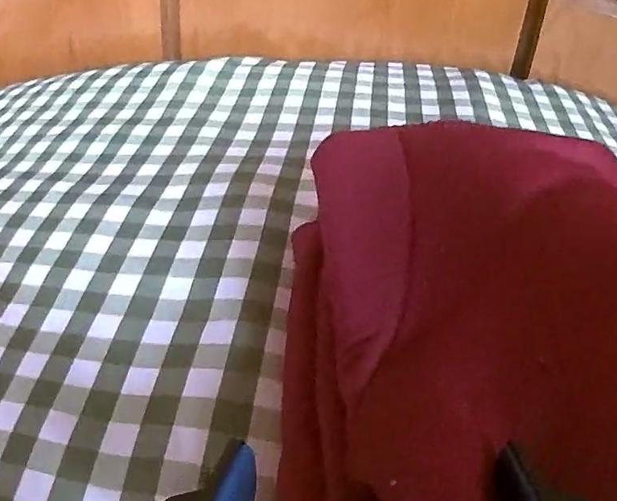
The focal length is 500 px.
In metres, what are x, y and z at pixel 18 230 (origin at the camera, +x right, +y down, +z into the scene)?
(-0.190, -0.020, 0.285)

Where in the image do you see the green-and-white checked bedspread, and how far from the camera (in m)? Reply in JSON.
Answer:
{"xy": [16, 314], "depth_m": 0.232}

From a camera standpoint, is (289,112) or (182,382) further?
(289,112)

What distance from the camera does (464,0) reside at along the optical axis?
44.1 cm

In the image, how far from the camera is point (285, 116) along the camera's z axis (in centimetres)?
39.2

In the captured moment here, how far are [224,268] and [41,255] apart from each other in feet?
0.383

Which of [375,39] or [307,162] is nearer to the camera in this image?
[307,162]

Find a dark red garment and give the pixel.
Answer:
(539,314)

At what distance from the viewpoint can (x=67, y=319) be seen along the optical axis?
0.230 metres

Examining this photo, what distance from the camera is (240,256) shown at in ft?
0.864

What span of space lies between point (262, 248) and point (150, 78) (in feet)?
0.933

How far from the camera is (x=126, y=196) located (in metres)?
0.309

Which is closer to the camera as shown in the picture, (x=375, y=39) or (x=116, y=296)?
(x=116, y=296)

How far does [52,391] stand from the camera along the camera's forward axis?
19.7cm

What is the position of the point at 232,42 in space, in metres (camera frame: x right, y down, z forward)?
(-0.088, -0.234, 0.517)

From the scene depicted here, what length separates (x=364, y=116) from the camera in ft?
1.299

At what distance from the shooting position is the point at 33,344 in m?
0.217

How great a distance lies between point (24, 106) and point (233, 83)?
22.0 centimetres

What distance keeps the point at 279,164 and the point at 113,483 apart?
23.0cm
